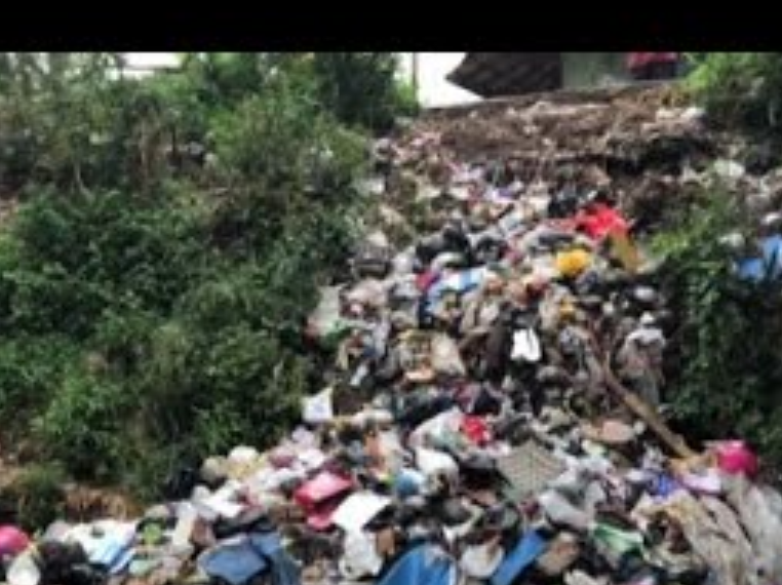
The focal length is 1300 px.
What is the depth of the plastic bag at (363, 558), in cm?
742.6
